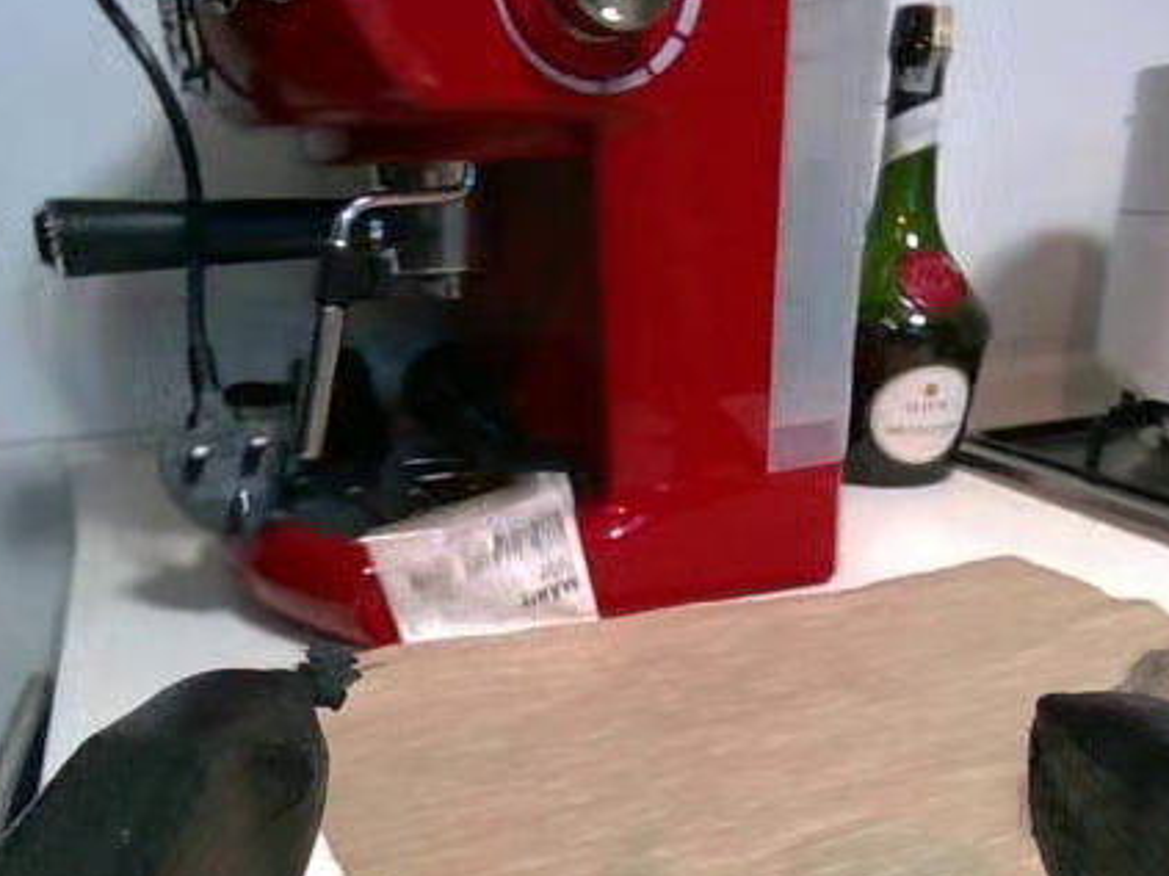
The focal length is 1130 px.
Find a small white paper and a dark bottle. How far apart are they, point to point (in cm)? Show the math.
Small white paper: at (479, 565), depth ≈ 39.8 cm
Dark bottle: at (921, 316), depth ≈ 57.2 cm
Offset across the image ≈ 24.8 cm
Depth offset = 57.2 − 39.8 = 17.4 cm
Straight-line distance = √(offset across the image² + depth offset²) = √(24.8² + 17.4²) = 30.3 cm
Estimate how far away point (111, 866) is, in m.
0.065
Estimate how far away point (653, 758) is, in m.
0.327
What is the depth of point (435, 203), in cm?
42.3
